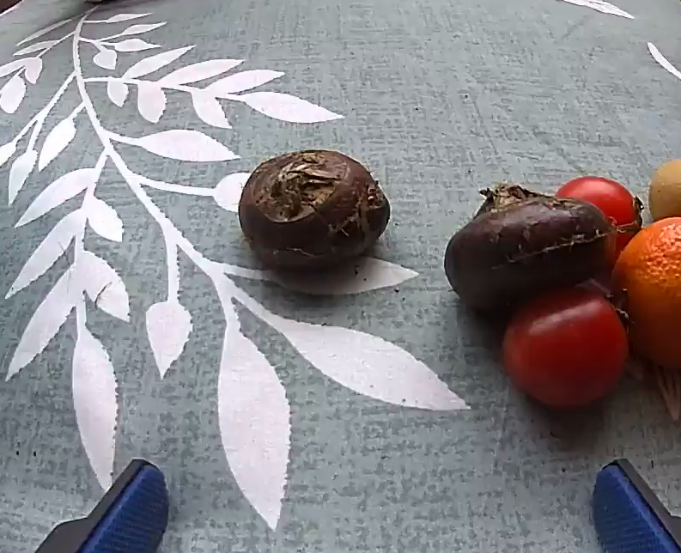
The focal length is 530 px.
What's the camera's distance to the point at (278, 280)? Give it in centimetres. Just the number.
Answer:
14.7
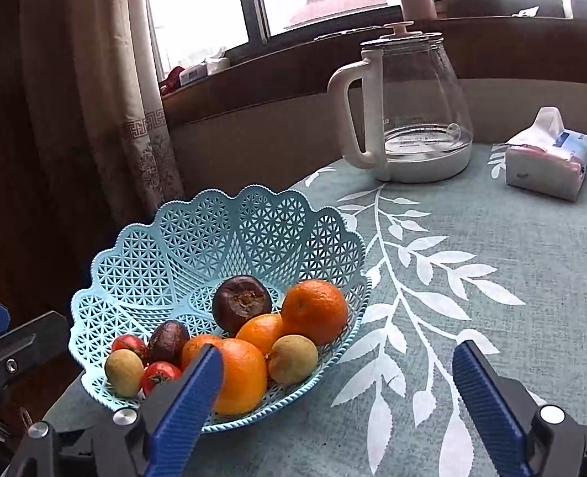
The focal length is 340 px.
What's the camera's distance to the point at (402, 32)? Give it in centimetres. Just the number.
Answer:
35.9
